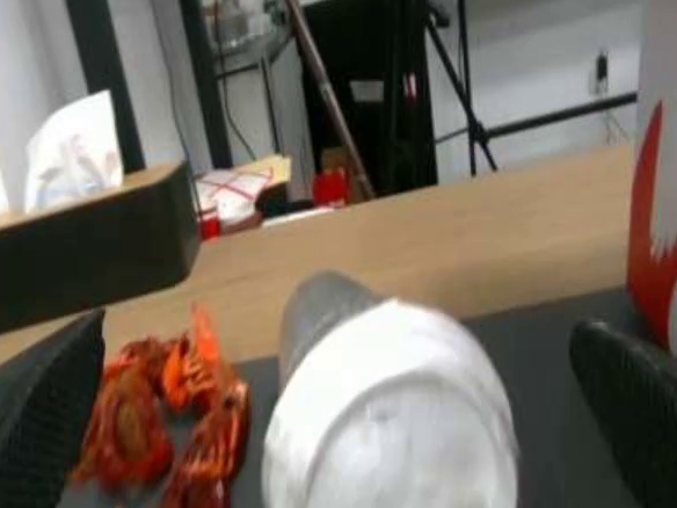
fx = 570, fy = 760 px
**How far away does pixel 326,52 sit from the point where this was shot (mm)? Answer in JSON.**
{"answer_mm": 2533}

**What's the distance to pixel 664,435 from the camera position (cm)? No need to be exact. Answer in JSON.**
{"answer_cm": 10}

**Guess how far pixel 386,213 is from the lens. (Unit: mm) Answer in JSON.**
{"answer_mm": 571}

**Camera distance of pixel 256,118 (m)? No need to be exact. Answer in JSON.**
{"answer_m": 1.71}

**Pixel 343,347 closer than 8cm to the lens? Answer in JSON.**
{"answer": false}

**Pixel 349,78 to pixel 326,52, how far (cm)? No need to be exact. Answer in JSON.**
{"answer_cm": 13}

